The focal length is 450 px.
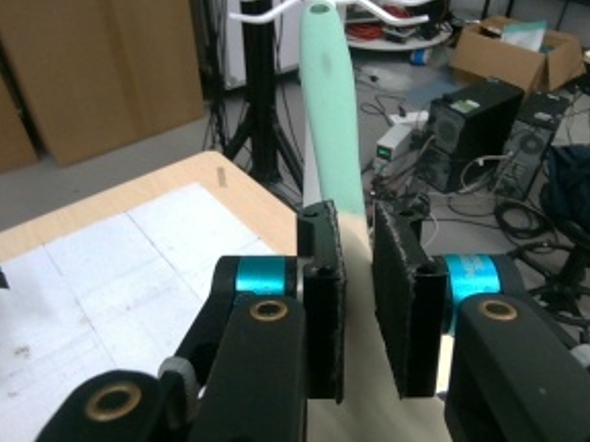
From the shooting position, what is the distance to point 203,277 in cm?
62.8

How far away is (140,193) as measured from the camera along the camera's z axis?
31.49 inches

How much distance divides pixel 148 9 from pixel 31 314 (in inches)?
64.84

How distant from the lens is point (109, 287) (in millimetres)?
615

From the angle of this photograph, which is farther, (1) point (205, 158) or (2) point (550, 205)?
(2) point (550, 205)

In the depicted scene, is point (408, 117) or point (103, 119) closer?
point (103, 119)

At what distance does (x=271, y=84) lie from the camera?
5.165 feet

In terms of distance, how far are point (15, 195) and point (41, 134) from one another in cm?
27.0

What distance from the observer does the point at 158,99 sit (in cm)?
210.2

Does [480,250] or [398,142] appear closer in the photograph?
[480,250]

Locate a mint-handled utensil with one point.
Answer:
[332,131]

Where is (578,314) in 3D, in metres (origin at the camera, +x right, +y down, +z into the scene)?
(0.813, 0.267, 1.242)

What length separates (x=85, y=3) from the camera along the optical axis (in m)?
1.70

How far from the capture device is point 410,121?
2.23 meters

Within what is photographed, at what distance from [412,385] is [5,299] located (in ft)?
2.18

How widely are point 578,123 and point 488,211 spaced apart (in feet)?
3.19

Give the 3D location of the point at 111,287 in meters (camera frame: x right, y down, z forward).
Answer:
(-0.250, 0.091, 0.615)

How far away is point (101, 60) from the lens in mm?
1840
